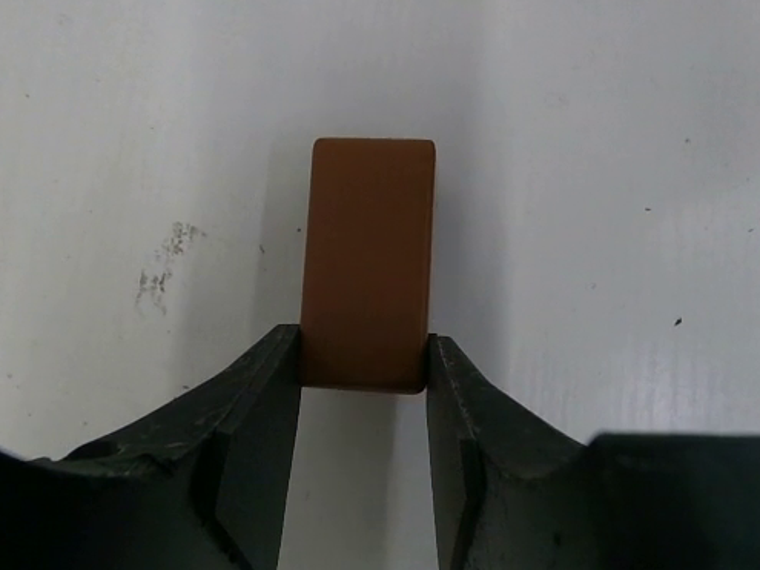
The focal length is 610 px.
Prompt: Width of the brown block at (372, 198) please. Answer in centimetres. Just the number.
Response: 2.9

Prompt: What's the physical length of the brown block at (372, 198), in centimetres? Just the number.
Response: 5.8

